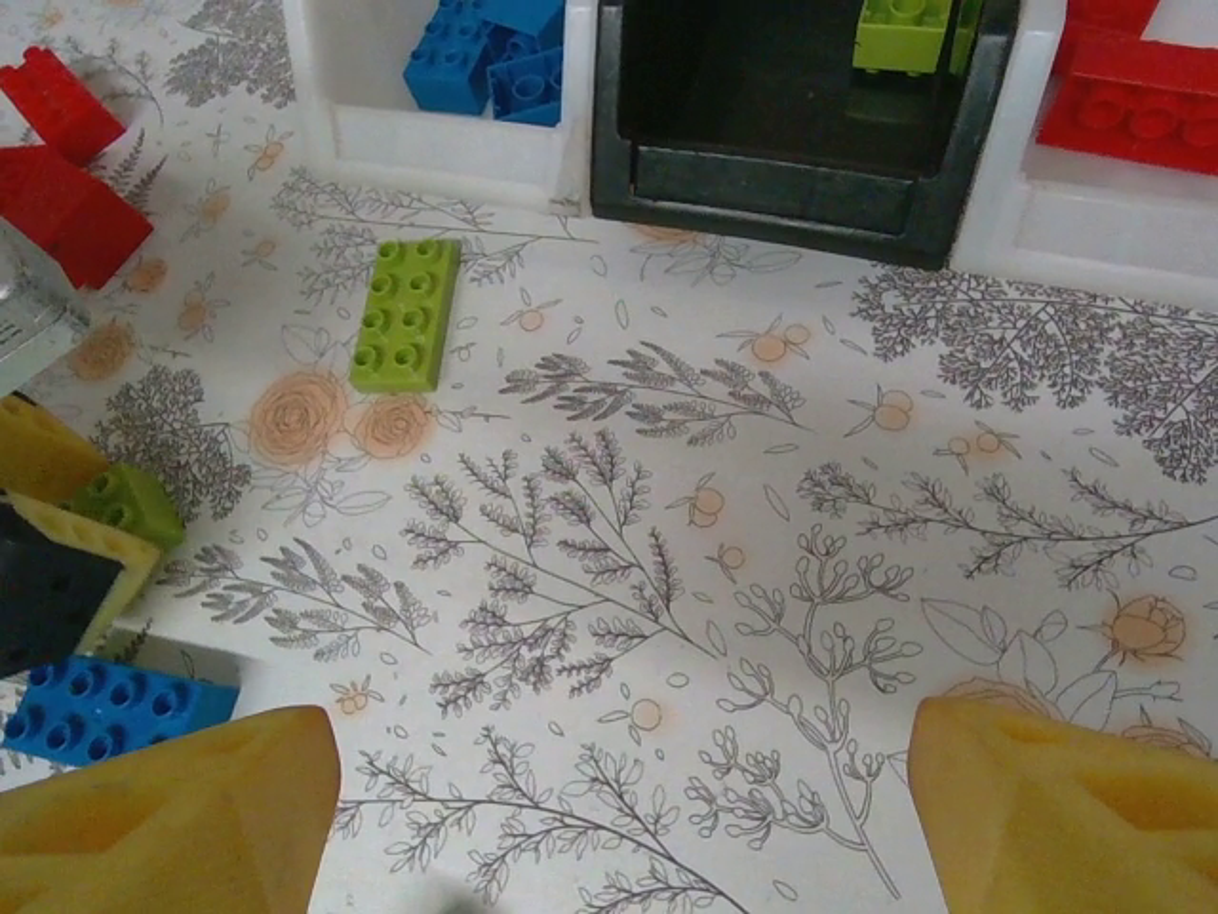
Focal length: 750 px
Question: Does moving the lime green brick seen at (899, 37) rightward, as the camera sees it, eat into the gap between it and the lime green lego seen at (404, 328)?
Answer: No

Question: If tape were laid horizontally from the left edge of the picture, which would it reach using less tape, the lime green lego seen at (404, 328) or the lime green brick seen at (899, 37)?
Answer: The lime green lego

